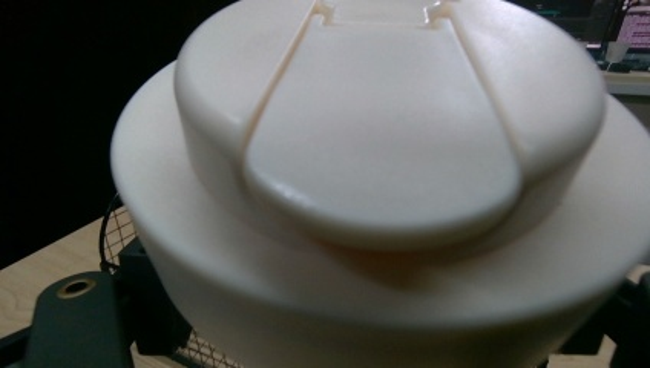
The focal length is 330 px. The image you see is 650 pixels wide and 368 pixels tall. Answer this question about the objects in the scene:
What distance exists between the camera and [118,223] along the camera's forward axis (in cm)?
51.6

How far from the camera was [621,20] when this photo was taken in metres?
1.36

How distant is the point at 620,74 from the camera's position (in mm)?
1216

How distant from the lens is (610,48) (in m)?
1.34

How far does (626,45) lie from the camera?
135.5 cm

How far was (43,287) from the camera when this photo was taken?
1.284 feet

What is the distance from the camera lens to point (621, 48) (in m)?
1.33
